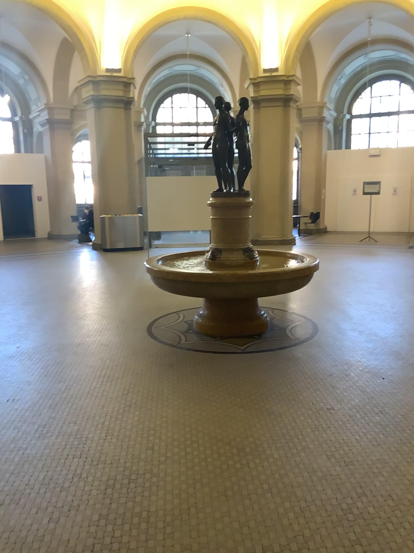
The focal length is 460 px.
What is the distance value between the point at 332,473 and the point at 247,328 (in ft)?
8.30

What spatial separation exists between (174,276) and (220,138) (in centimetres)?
160

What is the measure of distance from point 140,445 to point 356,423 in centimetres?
142

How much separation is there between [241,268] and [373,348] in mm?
1484

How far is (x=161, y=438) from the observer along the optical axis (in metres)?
2.89

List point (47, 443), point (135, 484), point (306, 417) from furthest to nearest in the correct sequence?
1. point (306, 417)
2. point (47, 443)
3. point (135, 484)

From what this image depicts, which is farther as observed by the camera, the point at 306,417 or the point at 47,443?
the point at 306,417

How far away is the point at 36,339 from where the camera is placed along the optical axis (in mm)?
4832

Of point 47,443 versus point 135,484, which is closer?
point 135,484

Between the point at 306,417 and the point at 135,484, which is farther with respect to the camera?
the point at 306,417

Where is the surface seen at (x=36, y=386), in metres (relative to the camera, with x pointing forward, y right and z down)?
(3.69, -1.37, 0.94)

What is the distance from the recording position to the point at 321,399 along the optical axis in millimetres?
3389

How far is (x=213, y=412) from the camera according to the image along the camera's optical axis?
323 centimetres

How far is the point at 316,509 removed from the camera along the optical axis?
2227 millimetres

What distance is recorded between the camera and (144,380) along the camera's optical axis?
12.5ft

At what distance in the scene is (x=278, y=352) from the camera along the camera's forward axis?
14.6 ft

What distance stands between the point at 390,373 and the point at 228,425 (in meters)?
1.59

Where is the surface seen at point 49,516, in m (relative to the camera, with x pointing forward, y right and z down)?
(2.21, -0.76, 1.19)

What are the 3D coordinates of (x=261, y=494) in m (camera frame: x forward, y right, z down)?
(2.34, 0.28, 1.15)

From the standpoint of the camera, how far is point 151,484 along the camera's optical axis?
2443 millimetres

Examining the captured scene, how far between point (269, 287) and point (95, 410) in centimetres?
201

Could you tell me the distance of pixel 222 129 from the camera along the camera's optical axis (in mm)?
4922

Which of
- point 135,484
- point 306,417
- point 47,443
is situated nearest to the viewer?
point 135,484
